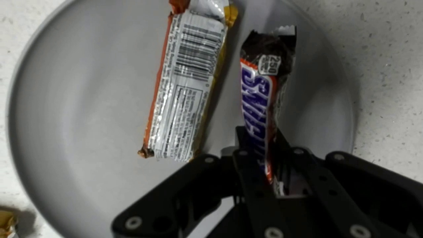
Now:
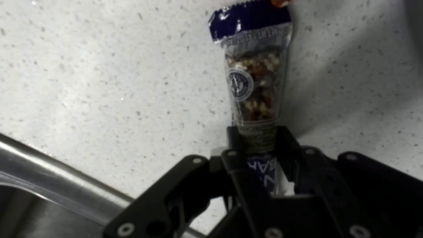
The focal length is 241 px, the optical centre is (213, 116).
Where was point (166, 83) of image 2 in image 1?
out of view
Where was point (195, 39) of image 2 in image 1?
out of view
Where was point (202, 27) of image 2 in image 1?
out of view
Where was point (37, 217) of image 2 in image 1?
out of view
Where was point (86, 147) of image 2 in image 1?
out of view
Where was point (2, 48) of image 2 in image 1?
out of view
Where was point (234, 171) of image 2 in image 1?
on the gripper
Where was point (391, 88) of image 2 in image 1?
out of view
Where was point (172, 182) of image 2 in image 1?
on the gripper
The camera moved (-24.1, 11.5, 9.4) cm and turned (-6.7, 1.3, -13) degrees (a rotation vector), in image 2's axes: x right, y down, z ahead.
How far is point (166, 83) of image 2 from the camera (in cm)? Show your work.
Same point in image 1: out of view, so can't triangulate
Depth ≈ 16.2 cm
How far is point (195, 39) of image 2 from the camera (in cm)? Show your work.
Same point in image 1: out of view, so can't triangulate
Depth ≈ 14.9 cm
